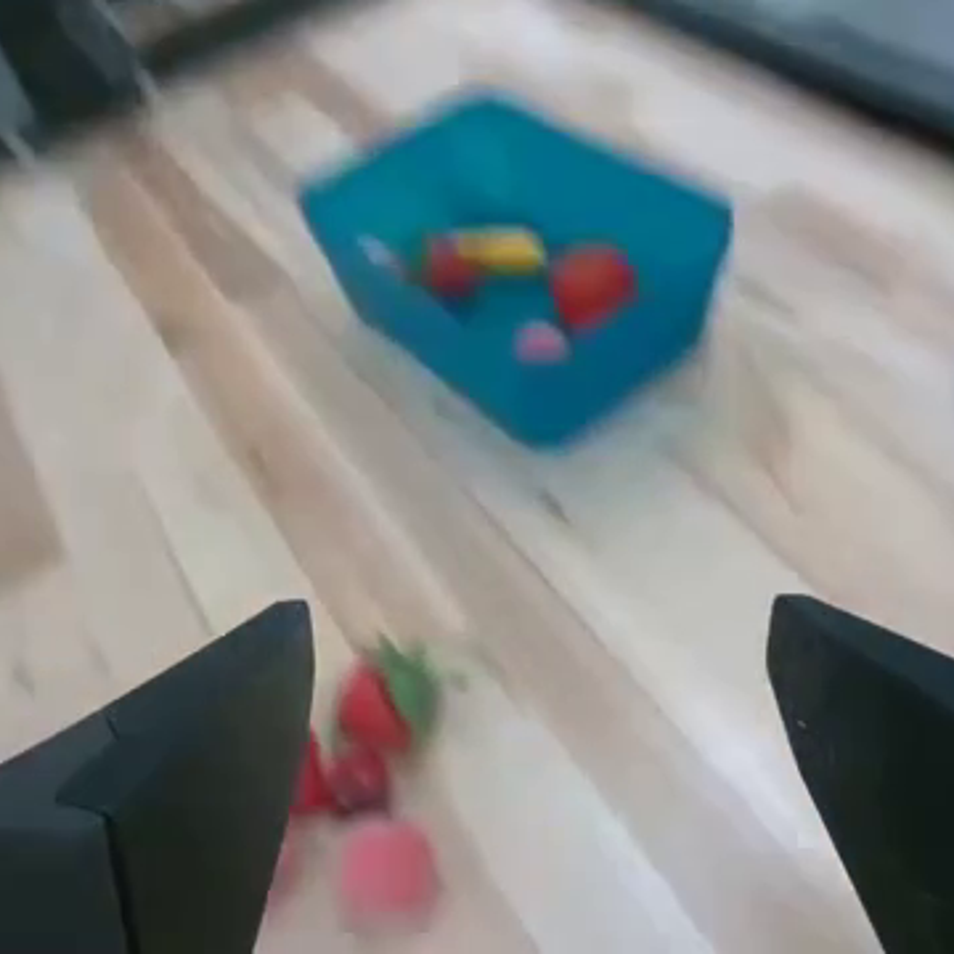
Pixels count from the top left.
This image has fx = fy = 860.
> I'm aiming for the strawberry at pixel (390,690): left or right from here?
Hmm, left.
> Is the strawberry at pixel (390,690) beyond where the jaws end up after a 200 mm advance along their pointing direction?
nope
